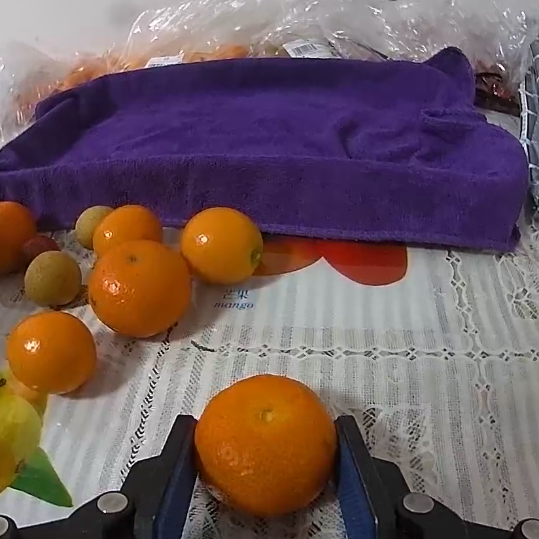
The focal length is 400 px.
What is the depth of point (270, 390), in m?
0.11
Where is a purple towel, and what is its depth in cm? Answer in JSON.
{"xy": [422, 146], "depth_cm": 22.1}
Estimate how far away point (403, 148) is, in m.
0.23
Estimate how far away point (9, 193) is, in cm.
20.8
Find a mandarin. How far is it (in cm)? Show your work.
Location: (265, 435)
Opposite edges: (199, 418), (331, 469)
Apparent size = √((331 − 199)² + (469 − 418)²) = 142 px
Actual size ≈ 3.8 cm
Depth = focal length × actual size ÷ apparent size = 400 × 3.8 ÷ 142 = 10.7 cm
